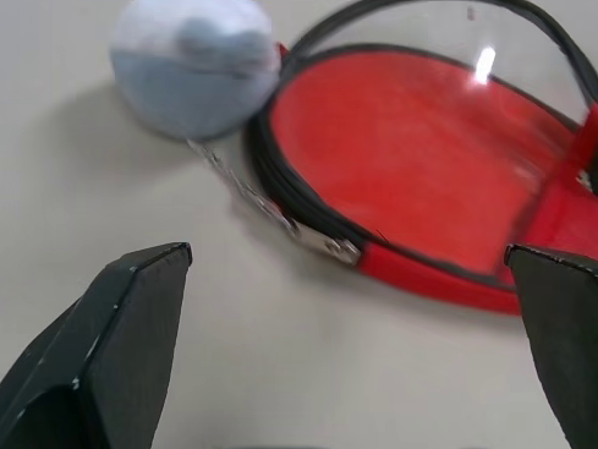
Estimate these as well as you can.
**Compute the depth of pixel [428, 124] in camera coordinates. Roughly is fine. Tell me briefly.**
It's about 231 millimeters away.

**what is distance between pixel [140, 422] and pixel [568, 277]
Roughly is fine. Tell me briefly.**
About 73 millimeters apart.

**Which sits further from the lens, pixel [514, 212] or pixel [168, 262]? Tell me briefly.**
The more distant is pixel [514, 212].

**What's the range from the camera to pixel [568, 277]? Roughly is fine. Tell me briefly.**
Around 81 millimeters.

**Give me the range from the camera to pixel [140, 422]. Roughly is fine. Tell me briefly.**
It's roughly 73 millimeters from the lens.

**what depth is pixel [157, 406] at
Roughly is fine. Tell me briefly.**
80 millimeters, roughly.

